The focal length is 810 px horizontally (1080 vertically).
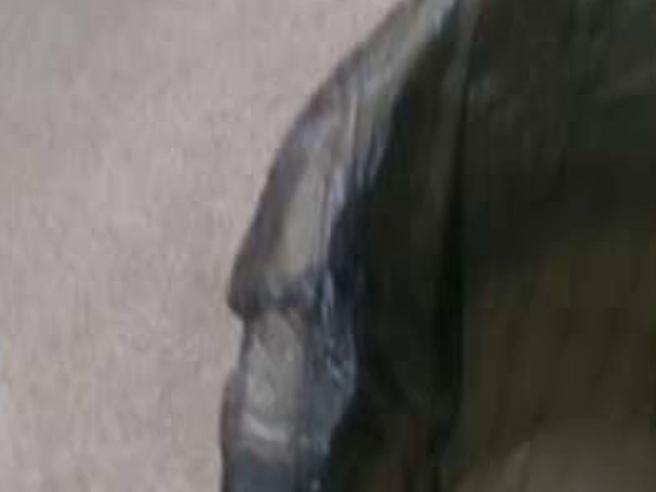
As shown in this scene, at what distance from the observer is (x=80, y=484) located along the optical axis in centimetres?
37.6

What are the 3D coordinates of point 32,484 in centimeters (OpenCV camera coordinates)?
(-14.1, 8.5, 37.5)

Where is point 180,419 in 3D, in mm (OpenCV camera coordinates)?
(-73, 64, 394)

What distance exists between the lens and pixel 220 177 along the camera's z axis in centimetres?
46.4

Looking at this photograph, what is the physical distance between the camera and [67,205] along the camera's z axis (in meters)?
0.46

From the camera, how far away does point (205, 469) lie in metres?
0.38

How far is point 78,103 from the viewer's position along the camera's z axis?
19.29 inches

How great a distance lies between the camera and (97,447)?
384 mm

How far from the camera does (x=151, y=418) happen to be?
393 millimetres

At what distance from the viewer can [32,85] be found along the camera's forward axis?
1.628 feet

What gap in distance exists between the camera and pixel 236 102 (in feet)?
1.61
